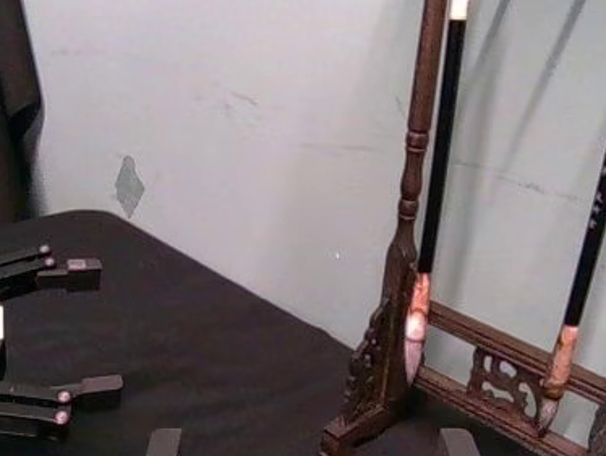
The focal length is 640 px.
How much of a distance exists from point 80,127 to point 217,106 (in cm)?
29.9

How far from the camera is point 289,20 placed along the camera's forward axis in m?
0.497

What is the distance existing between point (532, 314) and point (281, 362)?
0.197 meters

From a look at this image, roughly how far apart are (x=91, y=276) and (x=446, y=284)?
0.239 metres

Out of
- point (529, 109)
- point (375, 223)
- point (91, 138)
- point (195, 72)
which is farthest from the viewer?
point (91, 138)

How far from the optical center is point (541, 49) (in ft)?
1.179

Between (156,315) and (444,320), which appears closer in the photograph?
(444,320)

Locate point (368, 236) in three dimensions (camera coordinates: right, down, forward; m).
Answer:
(0.050, 0.006, 0.494)

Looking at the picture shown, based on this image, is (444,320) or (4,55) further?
(4,55)

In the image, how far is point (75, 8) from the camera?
73.7 centimetres

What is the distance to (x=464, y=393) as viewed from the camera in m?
0.378

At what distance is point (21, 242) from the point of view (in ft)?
2.284

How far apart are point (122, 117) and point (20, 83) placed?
23.5 centimetres

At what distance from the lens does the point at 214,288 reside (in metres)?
0.615

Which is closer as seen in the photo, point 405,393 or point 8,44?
point 405,393

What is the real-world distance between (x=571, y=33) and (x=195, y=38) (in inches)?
13.70

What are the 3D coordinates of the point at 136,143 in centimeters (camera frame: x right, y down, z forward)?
(-18.6, -9.4, 71.0)

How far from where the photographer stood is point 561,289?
0.385 m

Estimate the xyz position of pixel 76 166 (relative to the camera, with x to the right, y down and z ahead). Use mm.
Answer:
(-299, -81, 837)

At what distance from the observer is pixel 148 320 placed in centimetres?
55.6

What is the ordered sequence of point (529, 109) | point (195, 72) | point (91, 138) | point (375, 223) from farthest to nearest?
1. point (91, 138)
2. point (195, 72)
3. point (375, 223)
4. point (529, 109)

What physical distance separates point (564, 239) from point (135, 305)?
0.371 metres

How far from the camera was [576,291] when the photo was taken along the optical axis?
0.302 metres
